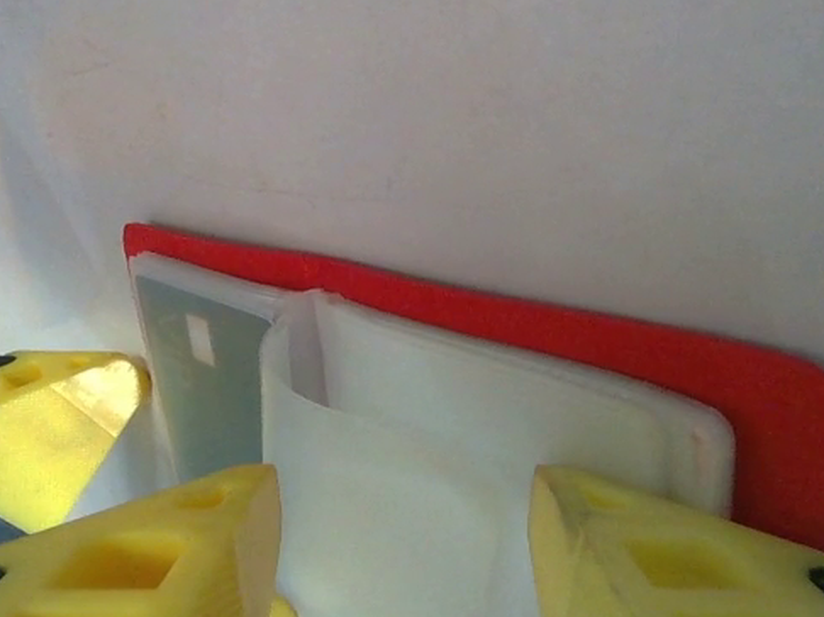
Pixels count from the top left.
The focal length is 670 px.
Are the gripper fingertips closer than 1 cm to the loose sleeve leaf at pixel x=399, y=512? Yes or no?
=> No.
